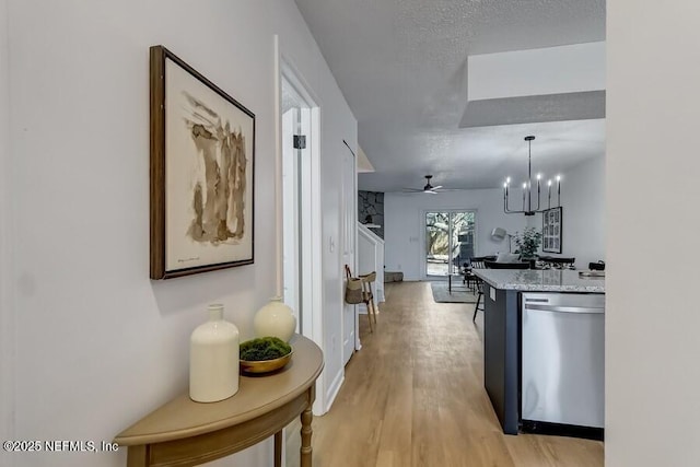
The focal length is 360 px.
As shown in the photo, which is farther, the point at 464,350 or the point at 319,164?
the point at 464,350

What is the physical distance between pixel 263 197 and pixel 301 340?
25.3 inches

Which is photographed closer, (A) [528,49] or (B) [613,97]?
(B) [613,97]

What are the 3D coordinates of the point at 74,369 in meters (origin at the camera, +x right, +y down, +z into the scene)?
(-0.55, 0.27, 0.73)

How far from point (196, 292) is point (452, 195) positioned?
975 centimetres

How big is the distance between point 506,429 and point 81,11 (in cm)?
276

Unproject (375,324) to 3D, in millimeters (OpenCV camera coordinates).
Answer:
(366, 1293, 5156)

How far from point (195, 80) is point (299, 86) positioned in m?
1.16

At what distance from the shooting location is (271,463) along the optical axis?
66.7 inches

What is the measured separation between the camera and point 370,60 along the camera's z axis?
2.58 metres

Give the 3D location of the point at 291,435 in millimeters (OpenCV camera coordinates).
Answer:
(-375, 1298, 2322)

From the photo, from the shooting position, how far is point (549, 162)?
20.9ft

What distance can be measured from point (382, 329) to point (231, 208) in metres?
3.96

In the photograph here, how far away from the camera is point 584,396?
7.32 ft

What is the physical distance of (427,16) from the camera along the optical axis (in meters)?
2.05

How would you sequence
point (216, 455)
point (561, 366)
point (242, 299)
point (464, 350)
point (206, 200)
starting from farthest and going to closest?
point (464, 350), point (561, 366), point (242, 299), point (206, 200), point (216, 455)

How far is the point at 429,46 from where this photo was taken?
2367 millimetres

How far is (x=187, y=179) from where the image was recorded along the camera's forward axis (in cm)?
103

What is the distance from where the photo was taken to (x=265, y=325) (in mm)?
1323

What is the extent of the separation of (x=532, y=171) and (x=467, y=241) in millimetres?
3415

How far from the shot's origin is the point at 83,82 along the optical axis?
745 millimetres

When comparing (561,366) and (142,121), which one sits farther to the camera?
(561,366)

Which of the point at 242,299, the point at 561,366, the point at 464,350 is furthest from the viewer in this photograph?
the point at 464,350
